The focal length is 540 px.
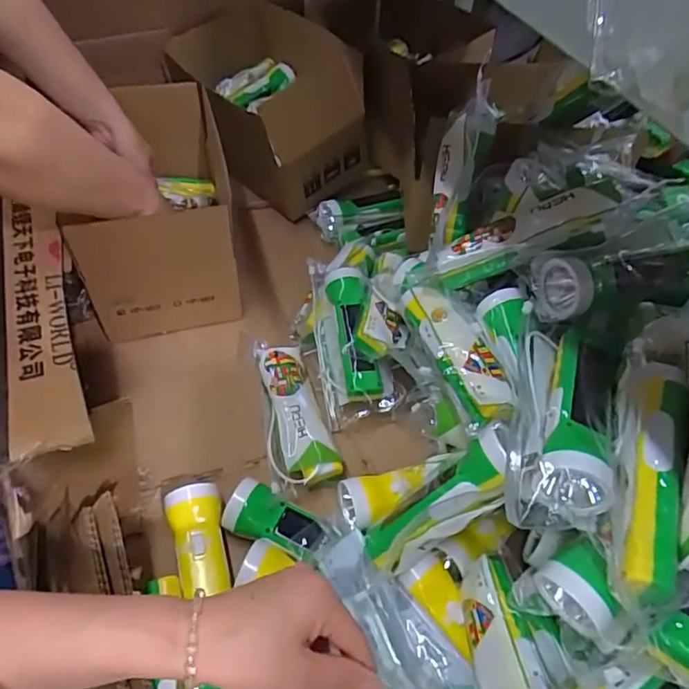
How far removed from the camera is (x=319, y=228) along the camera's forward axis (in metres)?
0.82

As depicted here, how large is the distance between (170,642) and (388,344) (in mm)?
372

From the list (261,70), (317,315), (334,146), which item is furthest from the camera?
(261,70)

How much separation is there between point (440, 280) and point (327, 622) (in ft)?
1.05

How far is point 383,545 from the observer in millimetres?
471

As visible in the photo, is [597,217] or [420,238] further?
[420,238]

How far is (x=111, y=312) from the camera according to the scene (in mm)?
657

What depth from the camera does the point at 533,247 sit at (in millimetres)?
477

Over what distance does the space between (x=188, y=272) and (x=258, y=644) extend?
0.45m

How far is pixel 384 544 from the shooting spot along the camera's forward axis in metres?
0.47

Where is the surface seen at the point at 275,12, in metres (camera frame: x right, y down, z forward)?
(-0.090, -0.435, 0.708)

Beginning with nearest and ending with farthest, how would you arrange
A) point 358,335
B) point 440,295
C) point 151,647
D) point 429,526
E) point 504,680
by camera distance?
point 151,647 → point 504,680 → point 429,526 → point 440,295 → point 358,335

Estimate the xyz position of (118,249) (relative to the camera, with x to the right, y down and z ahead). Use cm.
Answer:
(-24.5, -10.3, 58.5)

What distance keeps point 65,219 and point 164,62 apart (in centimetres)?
39.6

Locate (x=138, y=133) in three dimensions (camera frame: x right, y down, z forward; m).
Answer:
(-0.286, -0.293, 0.747)

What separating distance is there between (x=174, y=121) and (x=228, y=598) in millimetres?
612

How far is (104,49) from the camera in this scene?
0.77 metres

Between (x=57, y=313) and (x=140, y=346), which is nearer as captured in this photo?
(x=57, y=313)

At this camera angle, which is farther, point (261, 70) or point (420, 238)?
point (261, 70)

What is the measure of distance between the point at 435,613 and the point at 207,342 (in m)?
0.44

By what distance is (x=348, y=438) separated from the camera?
24.18 inches

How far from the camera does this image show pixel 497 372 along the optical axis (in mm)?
461

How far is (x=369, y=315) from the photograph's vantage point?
0.61 metres
